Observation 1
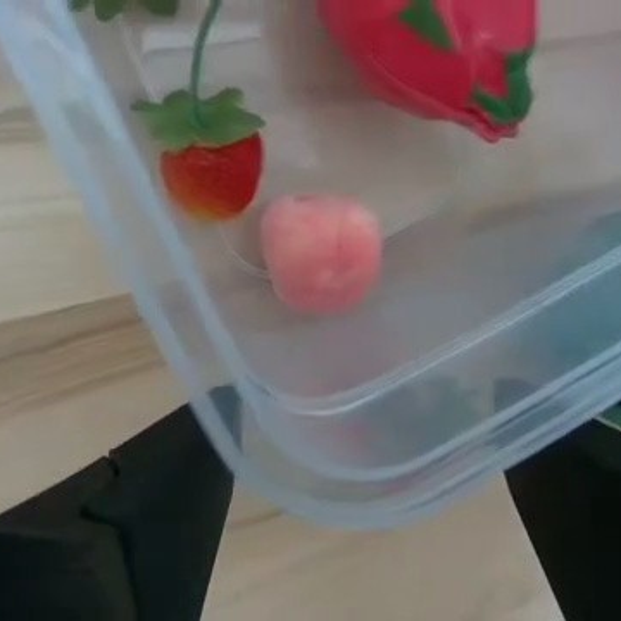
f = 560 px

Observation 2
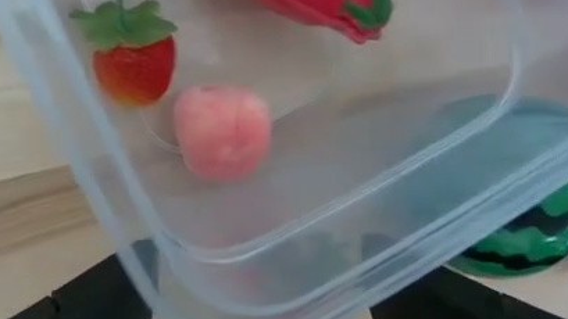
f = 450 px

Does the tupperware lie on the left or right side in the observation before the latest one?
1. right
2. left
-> 1
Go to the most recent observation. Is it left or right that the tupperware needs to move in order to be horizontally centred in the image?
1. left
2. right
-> 1
